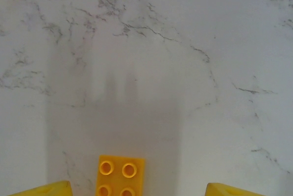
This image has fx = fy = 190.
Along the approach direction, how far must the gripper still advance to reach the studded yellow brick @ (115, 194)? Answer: 24 millimetres.
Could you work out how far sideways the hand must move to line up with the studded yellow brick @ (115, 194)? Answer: Left: 15 millimetres.
